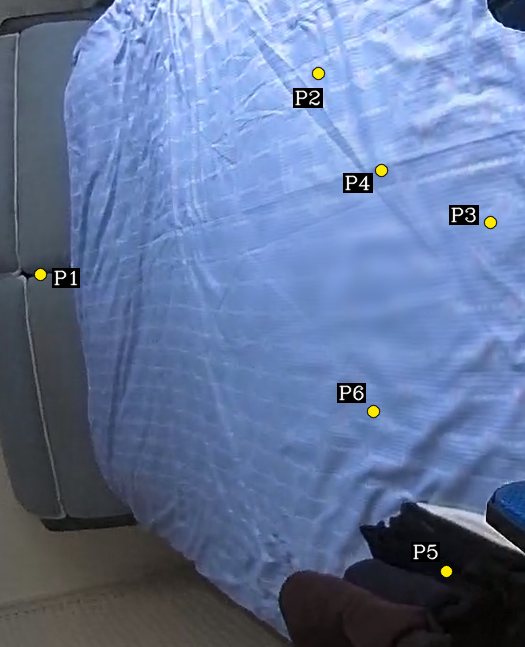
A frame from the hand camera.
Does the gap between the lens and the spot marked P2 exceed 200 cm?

No.

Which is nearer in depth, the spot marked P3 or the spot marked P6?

spot marked P3

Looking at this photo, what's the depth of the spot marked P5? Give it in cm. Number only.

56.9

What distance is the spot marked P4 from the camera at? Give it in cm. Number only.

69.4

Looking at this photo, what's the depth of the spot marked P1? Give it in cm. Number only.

190.8

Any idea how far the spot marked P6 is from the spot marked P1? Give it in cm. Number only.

149.9

